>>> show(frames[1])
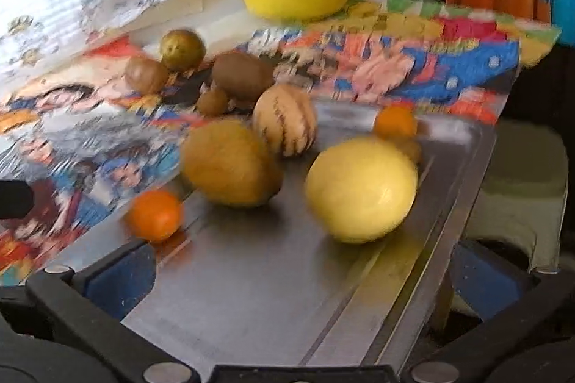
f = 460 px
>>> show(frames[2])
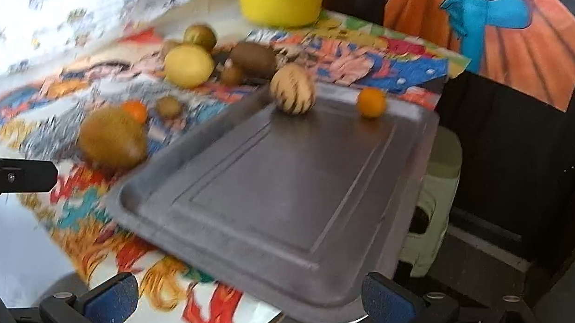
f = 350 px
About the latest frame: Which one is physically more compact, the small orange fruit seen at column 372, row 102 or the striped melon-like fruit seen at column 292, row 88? the small orange fruit
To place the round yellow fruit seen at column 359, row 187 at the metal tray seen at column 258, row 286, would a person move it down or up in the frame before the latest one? down
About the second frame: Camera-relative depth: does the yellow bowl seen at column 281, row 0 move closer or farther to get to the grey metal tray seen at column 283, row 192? closer
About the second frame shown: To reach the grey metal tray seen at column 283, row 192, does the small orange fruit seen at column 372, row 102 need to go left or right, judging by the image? left
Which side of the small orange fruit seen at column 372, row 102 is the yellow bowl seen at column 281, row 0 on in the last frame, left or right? left
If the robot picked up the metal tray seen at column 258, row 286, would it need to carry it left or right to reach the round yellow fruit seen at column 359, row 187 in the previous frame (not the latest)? right
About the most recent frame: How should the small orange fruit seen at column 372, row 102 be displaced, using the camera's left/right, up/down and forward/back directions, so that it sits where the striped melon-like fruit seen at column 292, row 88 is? 0.083 m left, 0.012 m up, 0.004 m forward
